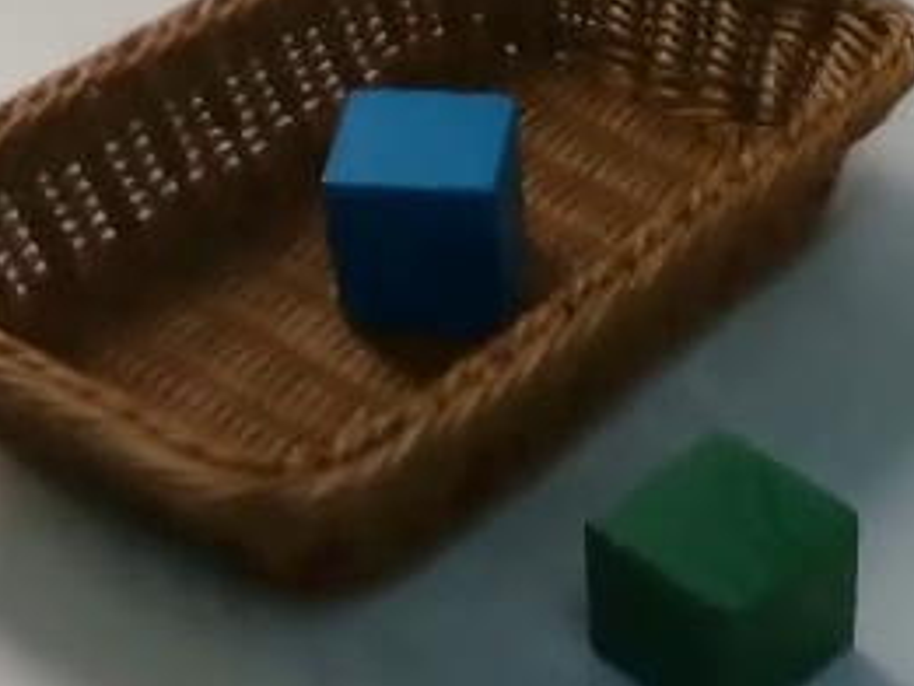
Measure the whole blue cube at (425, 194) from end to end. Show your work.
Physical span: about 7.1 cm
Endpoints: (425, 92), (425, 334)
Span in the image = 334 - 92 = 242 px
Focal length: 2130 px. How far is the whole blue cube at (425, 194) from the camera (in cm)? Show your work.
Depth = focal length * physical span / span in the image = 2130 * 7.1 / 242 = 62.5 cm
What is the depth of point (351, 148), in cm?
61.2
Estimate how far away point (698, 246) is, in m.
0.594
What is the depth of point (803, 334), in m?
0.662
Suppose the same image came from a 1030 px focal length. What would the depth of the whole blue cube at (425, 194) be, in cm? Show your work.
Depth = focal length * physical span / span in the image = 1030 * 7.1 / 242 = 30.2 cm
